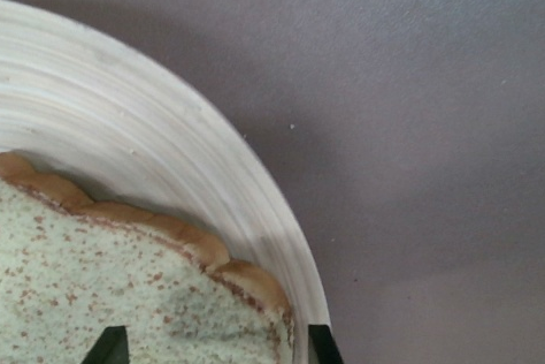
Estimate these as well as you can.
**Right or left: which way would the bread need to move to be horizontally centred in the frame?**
right

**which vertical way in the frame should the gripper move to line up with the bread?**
up

